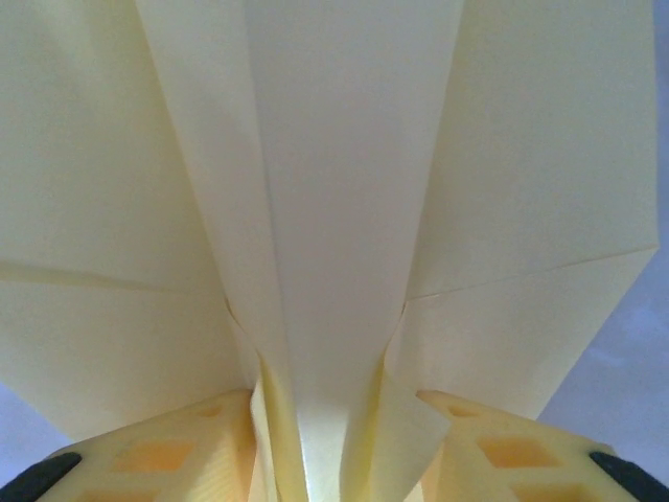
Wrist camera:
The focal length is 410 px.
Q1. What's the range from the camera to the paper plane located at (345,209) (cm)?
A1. 8.2

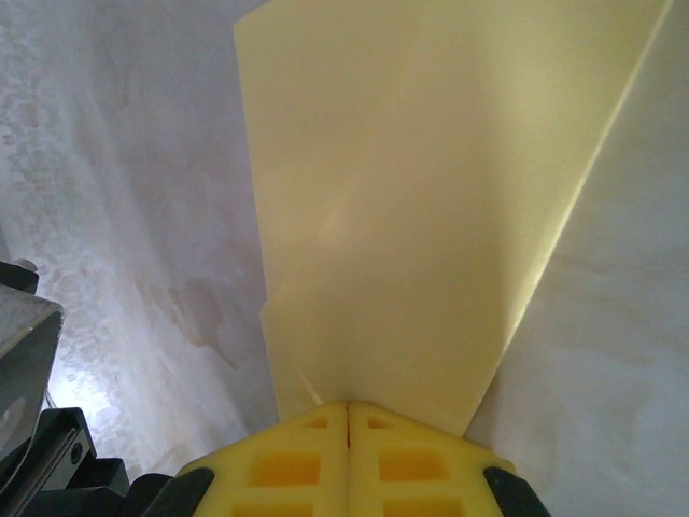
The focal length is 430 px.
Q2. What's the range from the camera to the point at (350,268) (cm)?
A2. 8.2

